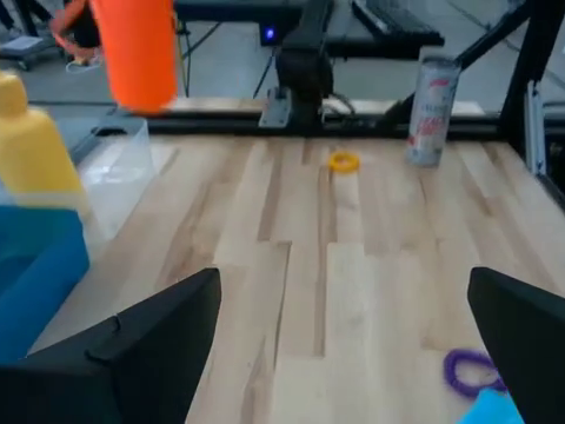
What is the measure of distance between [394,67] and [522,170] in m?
0.595

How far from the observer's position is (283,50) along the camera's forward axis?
607 millimetres

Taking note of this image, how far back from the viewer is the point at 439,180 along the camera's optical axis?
0.558 metres

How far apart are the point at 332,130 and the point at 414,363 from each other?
1.465 feet

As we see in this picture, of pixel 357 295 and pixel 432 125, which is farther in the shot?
pixel 432 125

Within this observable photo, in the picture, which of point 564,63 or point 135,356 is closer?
point 135,356

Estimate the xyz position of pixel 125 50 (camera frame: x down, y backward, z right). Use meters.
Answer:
(-0.164, -0.400, -0.159)

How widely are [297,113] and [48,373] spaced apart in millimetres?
661

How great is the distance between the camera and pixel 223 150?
0.659 meters

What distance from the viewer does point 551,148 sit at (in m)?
0.640

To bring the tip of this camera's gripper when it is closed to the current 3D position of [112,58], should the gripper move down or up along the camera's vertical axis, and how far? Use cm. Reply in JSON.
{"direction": "up", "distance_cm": 18.0}

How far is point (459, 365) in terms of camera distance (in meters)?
0.321

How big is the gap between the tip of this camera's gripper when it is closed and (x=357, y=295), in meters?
0.300

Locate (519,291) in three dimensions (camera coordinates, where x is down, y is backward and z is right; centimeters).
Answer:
(1.9, -8.4, 5.5)

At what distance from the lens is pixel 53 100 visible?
3045 mm

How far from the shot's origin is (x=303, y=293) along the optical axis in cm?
39.9

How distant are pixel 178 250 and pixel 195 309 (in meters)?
0.388

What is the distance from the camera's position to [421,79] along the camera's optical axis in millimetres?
529

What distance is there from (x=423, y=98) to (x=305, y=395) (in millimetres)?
429

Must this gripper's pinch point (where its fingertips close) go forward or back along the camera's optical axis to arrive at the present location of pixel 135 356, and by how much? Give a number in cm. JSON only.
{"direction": "back", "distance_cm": 4.2}

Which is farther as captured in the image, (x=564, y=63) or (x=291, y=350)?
(x=564, y=63)

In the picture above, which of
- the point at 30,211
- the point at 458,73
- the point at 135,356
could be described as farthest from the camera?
the point at 458,73

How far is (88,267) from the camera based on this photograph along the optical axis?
44.7 centimetres

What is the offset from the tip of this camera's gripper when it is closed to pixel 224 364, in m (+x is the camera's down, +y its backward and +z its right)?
(0.115, -0.232, -0.070)

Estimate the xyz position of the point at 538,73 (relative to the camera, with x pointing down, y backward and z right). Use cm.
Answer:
(-22.2, -57.6, 41.0)

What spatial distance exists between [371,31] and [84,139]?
30.51 inches

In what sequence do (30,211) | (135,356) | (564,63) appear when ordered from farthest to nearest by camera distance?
(564,63)
(30,211)
(135,356)
